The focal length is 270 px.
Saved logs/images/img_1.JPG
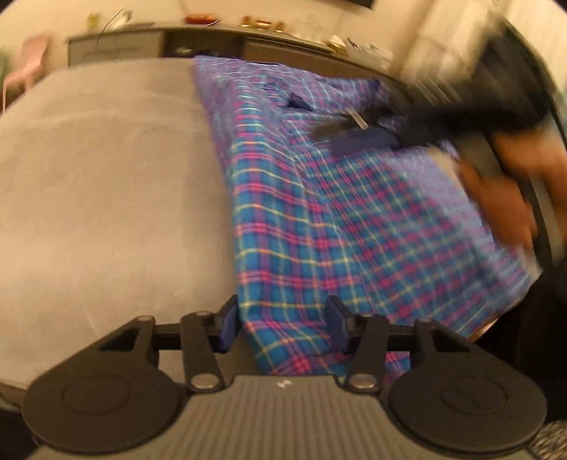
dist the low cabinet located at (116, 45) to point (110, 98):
123.6 cm
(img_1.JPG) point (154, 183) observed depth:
24.0 cm
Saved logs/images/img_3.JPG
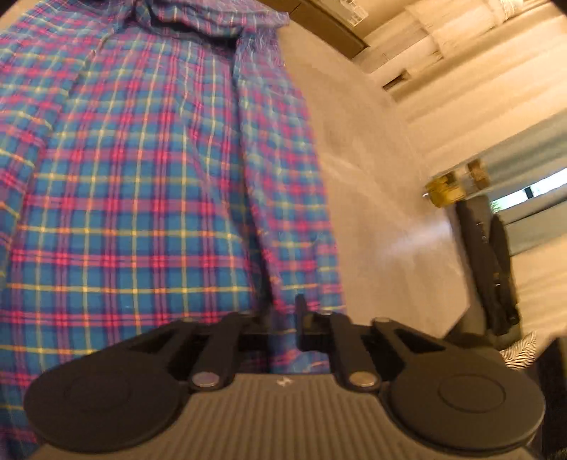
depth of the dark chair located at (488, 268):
105.5 cm
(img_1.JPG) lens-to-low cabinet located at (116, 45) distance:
98.7 cm
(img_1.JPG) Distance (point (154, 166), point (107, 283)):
14.2 cm
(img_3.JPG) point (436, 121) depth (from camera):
143.1 cm
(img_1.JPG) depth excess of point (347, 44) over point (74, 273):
135.8 cm
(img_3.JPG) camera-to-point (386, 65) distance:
141.9 cm
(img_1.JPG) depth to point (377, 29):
147.8 cm
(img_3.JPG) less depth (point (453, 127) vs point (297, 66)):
point (297, 66)
